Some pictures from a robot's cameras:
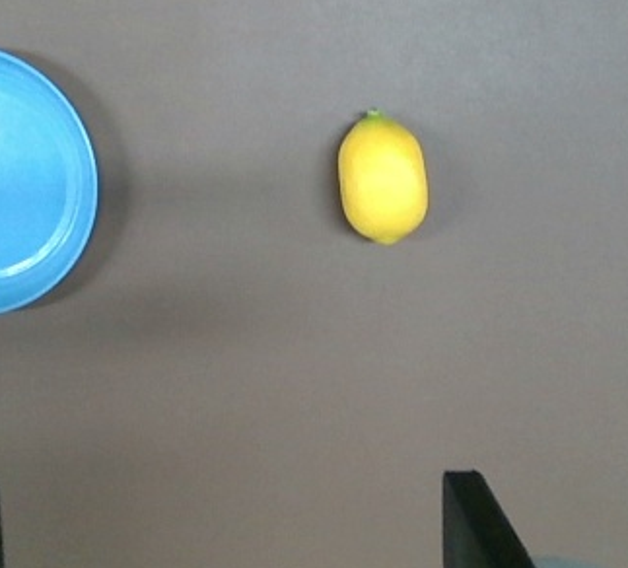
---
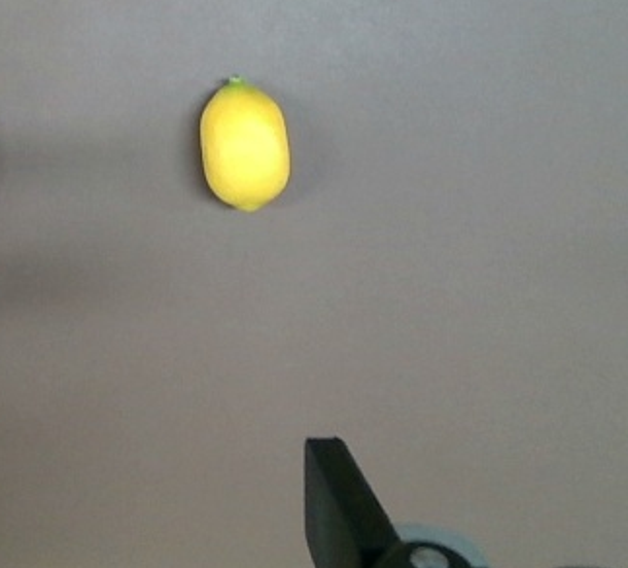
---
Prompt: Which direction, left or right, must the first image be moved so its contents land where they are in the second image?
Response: Left.

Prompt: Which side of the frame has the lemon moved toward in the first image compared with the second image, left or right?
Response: Right.

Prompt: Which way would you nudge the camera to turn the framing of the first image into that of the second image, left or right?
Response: Right.

